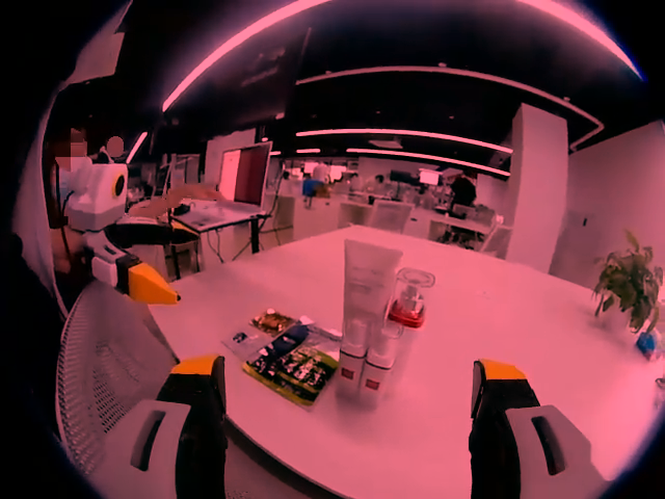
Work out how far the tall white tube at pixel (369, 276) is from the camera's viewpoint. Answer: 22.2 cm.
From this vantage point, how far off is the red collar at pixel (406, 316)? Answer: 20.8 cm.
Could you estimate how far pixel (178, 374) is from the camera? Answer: 6.6 cm.
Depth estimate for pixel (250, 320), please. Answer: 37.0 cm.
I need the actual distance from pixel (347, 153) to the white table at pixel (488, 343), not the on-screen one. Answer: 528.4 cm.
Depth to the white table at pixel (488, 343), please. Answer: 34.7 cm.
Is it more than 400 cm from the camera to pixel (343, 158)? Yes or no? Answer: Yes.
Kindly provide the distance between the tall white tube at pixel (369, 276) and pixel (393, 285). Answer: 2.6 cm.
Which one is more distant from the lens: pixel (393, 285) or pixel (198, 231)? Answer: Pixel (198, 231).
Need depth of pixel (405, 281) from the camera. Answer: 21.0 cm.
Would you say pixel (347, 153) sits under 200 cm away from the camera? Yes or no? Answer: No.
